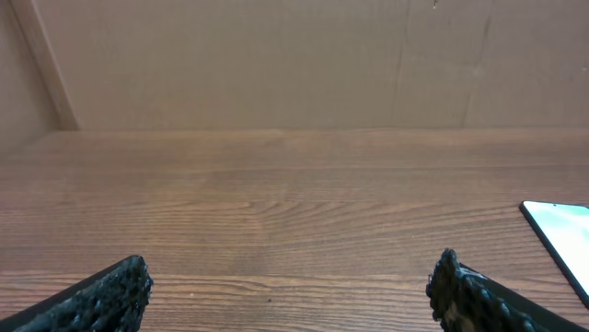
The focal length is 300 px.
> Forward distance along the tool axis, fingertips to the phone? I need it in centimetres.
About 21.4 cm
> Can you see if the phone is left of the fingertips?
No
